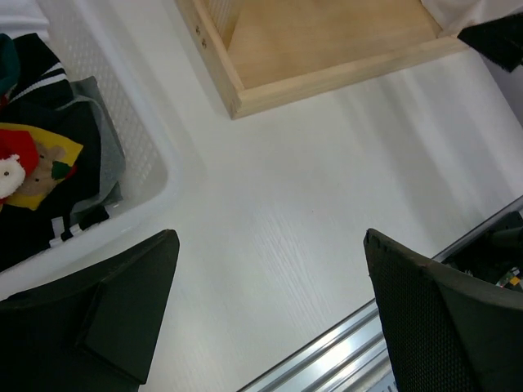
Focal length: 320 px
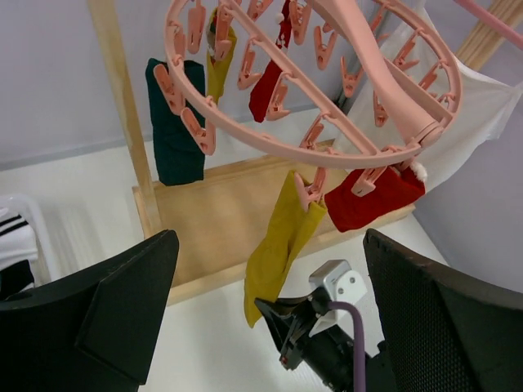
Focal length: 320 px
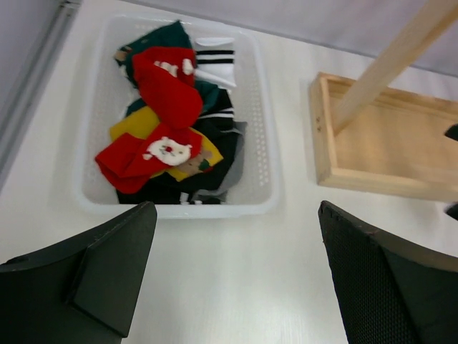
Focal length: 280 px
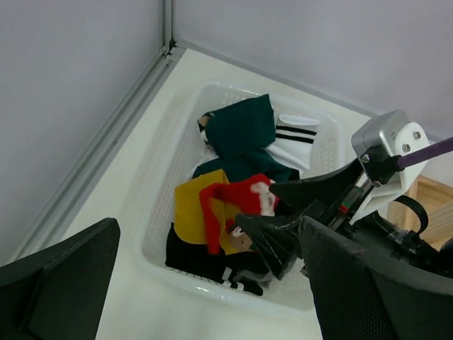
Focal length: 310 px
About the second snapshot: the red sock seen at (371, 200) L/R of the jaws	right
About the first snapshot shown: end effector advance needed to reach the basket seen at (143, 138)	16.8 cm
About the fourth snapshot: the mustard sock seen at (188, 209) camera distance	47.8 cm
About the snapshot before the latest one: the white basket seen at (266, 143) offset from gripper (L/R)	right by 4.7 cm
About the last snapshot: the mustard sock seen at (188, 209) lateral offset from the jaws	left by 2.7 cm
